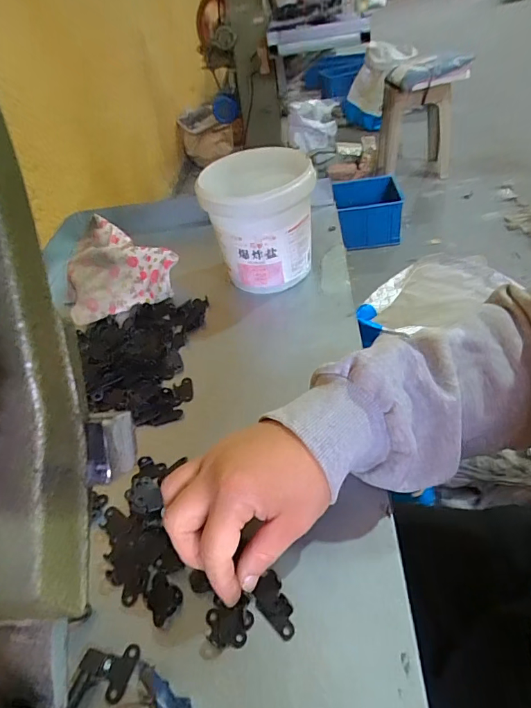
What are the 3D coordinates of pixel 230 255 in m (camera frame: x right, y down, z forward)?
(-0.039, -0.110, 0.486)

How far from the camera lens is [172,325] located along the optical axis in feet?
1.600

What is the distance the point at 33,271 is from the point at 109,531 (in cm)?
25.9

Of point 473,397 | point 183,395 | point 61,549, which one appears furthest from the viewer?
point 183,395

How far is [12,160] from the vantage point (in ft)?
0.396

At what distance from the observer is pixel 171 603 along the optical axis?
0.279m

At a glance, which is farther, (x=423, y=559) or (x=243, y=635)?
(x=423, y=559)

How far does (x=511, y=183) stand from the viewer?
7.724 ft

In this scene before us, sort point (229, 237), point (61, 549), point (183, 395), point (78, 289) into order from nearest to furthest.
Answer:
point (61, 549), point (183, 395), point (229, 237), point (78, 289)

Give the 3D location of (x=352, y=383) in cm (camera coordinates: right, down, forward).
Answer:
(5.7, 1.9, 28.3)

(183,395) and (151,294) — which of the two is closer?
(183,395)

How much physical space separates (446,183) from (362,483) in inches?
101.18

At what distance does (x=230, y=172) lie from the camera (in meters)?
0.511

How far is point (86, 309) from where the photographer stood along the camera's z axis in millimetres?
502

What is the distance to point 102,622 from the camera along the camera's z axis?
0.279m

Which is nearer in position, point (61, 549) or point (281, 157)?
point (61, 549)

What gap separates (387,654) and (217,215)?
0.383m

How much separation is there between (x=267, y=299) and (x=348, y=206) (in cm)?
165.4

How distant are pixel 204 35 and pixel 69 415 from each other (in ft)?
9.097

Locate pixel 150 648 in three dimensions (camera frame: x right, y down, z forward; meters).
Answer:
(-0.071, 0.180, 0.266)

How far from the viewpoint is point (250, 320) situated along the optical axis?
476 mm

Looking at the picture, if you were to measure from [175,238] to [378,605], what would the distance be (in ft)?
1.789

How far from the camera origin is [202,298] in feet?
1.697
